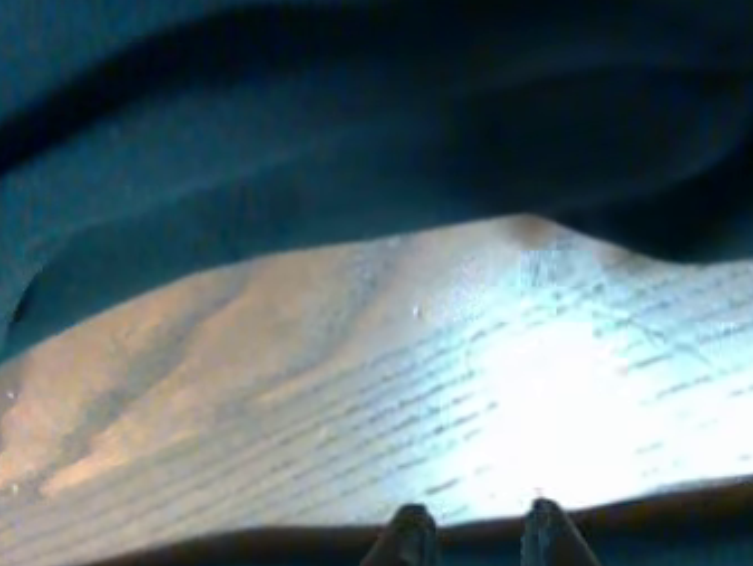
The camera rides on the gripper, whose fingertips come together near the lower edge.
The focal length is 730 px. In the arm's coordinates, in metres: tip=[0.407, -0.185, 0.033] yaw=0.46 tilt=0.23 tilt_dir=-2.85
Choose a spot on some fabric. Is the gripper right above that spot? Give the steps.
Fabric: at (115, 95)
Going straight down, the gripper lands at: (534, 388)
Error right in the picture ≈ -0.076 m
Error up in the picture ≈ 0.051 m
Picture right, in the arm's axes = (cos(yaw), sin(yaw)) = (cos(0.46), sin(0.46)) = (0.896, 0.444)
Picture up, in the arm's axes = (-sin(yaw), cos(yaw)) = (-0.444, 0.896)
Move = error right × picture right + error up × picture up = -0.076 × (0.896, 0.444) + 0.051 × (-0.444, 0.896) = (-0.091, 0.012) m
Goal = tip + move = (0.407, -0.185) + (-0.091, 0.012) = (0.316, -0.173) m
Length of the move = √((-0.091)² + 0.012²) = 0.092 m
Lined up (within 0.02 m)? 0.092 ≥ 0.02, so no
